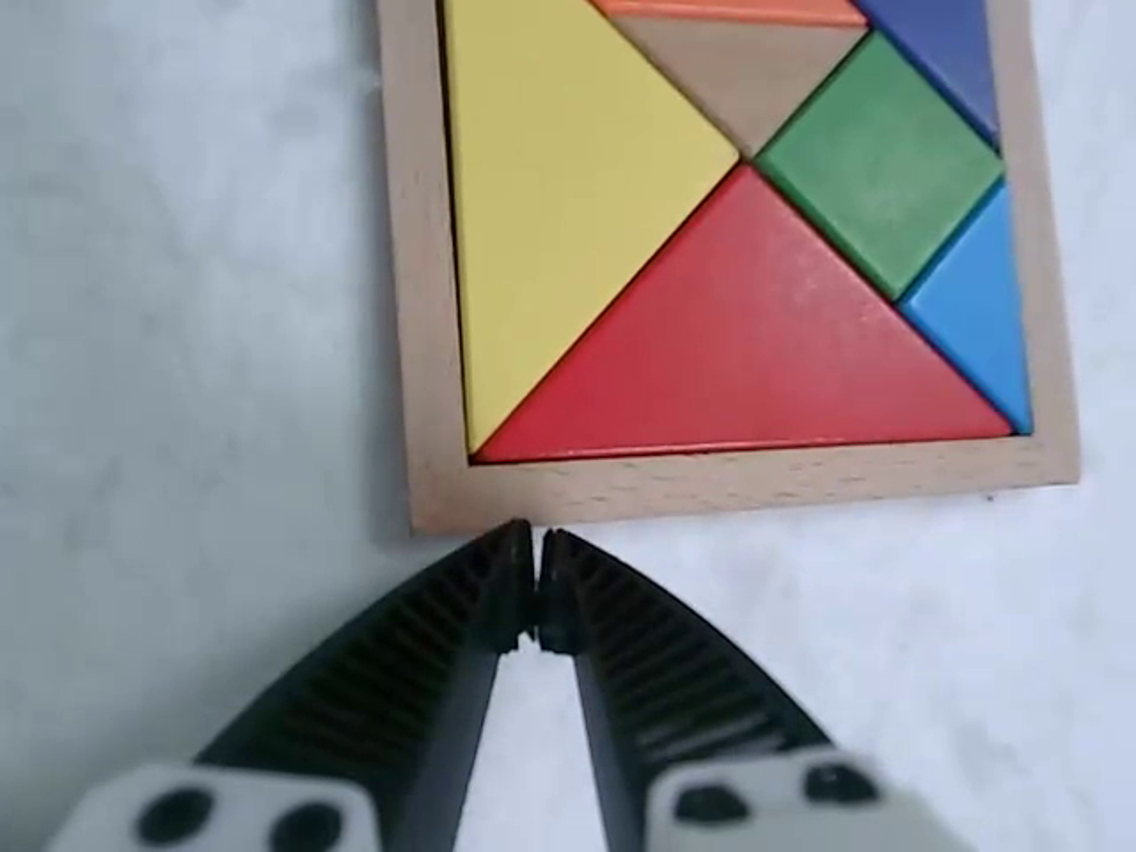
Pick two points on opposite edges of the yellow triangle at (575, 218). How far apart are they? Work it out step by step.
Actual size ≈ 4.1 cm
Edges: (456, 226), (691, 212)
Size in the image = sqrt((691 - 456)^2 + (226 - 212)^2) = 235 px
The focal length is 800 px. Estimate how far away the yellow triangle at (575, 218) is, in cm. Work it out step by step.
Distance = focal length * actual size / size in the image = 800 * 4.1 / 235 = 14.0 cm
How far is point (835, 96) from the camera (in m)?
0.148
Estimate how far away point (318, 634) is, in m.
0.129
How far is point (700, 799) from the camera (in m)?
0.074
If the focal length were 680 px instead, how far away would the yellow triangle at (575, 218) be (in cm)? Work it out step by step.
Distance = focal length * actual size / size in the image = 680 * 4.1 / 235 = 11.9 cm
